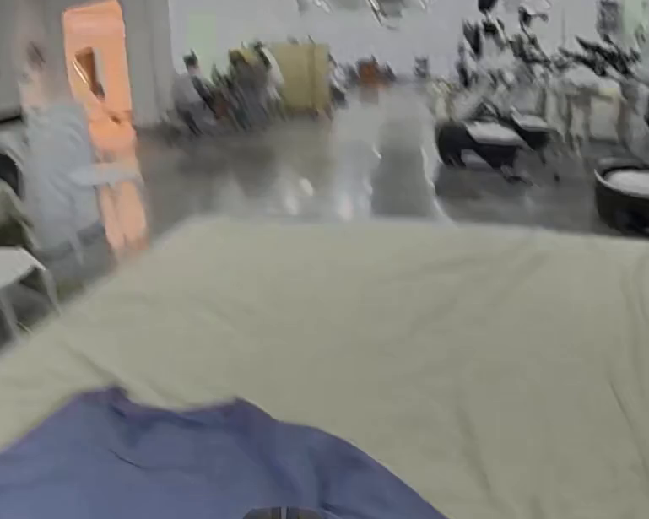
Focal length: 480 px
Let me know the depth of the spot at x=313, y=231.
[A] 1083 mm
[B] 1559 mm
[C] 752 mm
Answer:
A
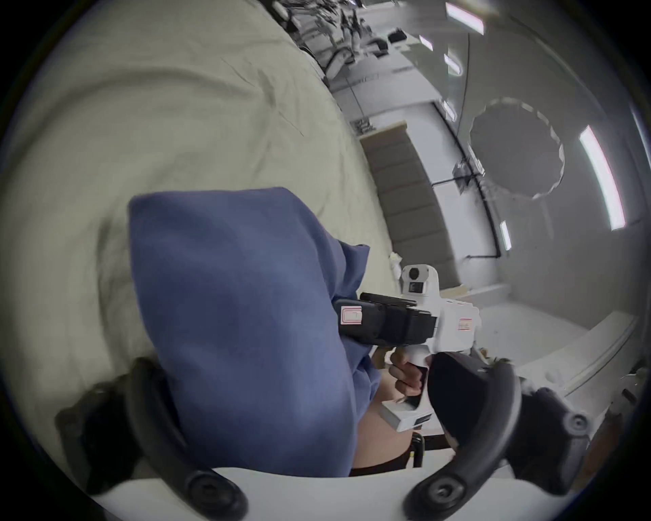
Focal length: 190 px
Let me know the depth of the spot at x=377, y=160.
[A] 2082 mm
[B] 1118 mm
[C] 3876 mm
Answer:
B
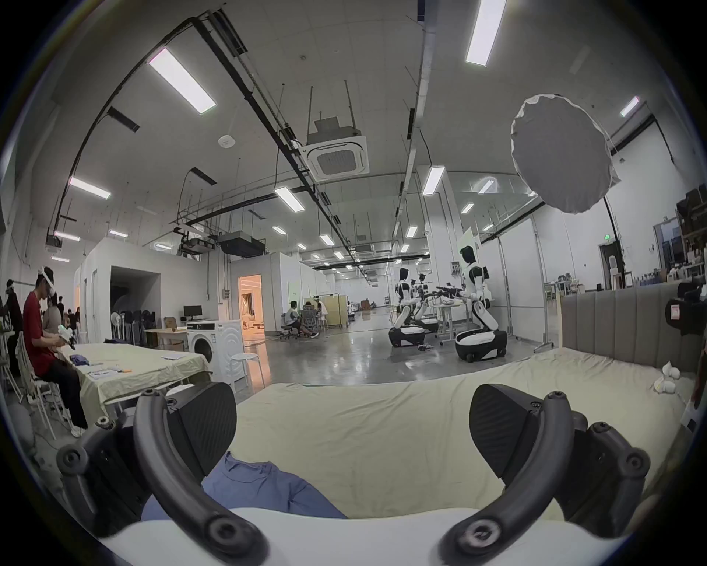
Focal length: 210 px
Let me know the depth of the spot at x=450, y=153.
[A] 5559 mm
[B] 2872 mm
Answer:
A
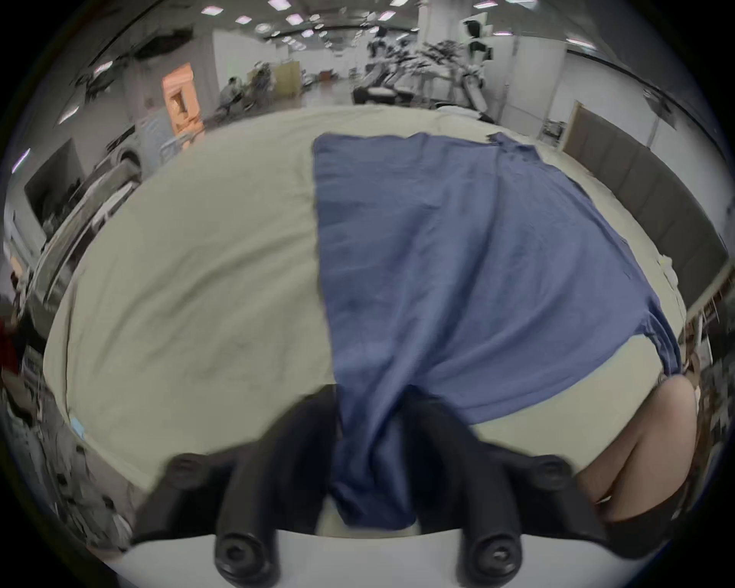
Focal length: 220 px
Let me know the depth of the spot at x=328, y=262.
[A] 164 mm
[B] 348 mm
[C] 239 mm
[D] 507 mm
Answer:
A
